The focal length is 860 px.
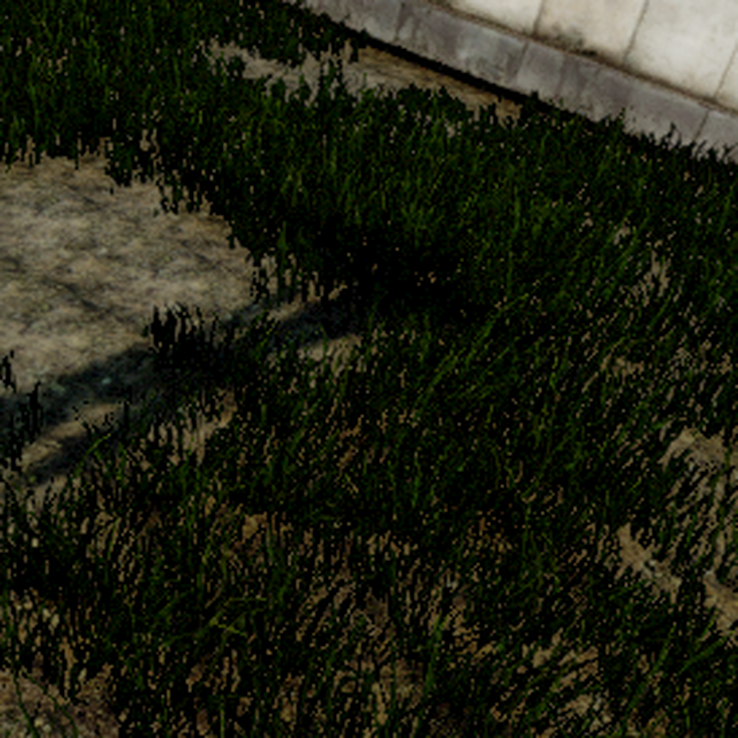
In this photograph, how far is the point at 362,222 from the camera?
20.2ft

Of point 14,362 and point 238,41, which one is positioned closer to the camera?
point 14,362

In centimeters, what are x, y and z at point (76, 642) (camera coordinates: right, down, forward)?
(-100, 93, 299)

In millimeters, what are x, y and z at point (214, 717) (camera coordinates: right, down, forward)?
(-531, 1194, 2994)

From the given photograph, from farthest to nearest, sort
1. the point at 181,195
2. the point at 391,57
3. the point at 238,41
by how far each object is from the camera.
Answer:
the point at 391,57 → the point at 238,41 → the point at 181,195

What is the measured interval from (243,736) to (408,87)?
30.7 ft

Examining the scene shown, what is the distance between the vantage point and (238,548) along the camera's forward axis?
145 inches

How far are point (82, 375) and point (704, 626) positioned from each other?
3.11 meters

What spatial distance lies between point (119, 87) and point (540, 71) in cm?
571

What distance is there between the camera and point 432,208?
20.1 feet

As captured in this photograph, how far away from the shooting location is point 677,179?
9.43m

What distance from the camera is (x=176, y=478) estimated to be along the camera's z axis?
3634 mm

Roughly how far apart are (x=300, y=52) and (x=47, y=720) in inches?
377

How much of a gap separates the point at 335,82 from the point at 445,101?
52.6 inches

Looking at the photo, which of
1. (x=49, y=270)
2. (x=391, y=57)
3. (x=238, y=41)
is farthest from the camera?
(x=391, y=57)

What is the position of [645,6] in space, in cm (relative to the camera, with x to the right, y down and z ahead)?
(330, -434, 1015)

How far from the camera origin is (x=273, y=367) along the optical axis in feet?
14.9

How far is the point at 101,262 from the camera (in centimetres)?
538

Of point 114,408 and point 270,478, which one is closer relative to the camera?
point 270,478

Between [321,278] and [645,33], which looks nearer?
[321,278]

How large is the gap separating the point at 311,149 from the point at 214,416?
3.61 meters

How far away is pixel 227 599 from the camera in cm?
312

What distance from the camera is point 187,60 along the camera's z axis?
887 cm
